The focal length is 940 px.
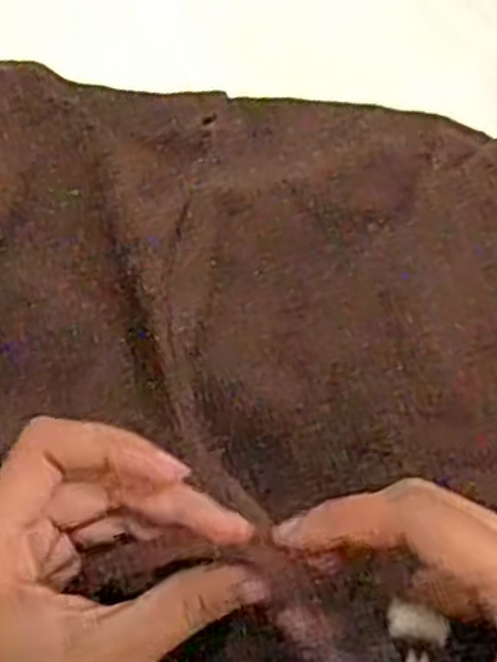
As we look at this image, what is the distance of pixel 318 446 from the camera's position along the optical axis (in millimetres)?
417

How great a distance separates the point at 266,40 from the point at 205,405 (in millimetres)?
343

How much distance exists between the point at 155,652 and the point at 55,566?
0.050 m

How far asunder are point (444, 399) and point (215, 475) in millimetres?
107

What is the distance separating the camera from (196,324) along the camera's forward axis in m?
0.437

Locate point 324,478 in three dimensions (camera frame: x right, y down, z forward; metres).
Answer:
(0.031, 0.062, 0.412)

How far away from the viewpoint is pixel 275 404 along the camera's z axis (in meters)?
0.422

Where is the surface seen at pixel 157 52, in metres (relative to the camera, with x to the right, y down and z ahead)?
(-0.064, -0.195, 0.645)

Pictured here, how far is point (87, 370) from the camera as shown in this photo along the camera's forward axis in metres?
0.420

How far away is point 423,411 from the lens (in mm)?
425

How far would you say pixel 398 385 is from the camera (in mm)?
429

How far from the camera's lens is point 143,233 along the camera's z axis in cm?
47.1

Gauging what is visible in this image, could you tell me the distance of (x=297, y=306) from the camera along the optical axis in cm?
44.6

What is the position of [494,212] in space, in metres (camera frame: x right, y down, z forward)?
(0.116, -0.057, 0.461)

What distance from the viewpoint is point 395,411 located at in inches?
16.73
